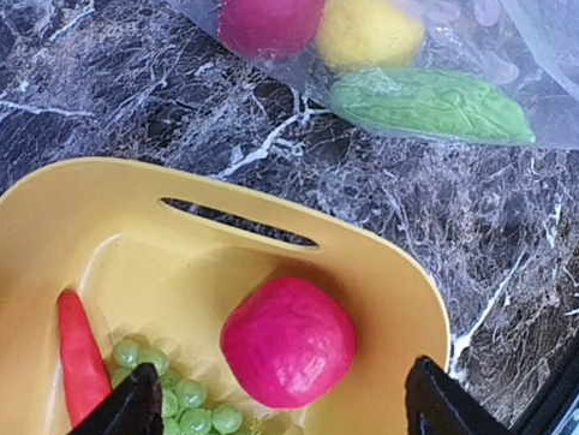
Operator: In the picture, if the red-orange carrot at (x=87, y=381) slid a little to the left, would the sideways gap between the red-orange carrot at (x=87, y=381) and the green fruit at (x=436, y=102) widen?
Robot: yes
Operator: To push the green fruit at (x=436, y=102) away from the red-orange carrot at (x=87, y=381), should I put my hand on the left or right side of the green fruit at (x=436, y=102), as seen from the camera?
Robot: left
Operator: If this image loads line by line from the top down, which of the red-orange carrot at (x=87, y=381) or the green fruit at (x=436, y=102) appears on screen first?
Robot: the green fruit
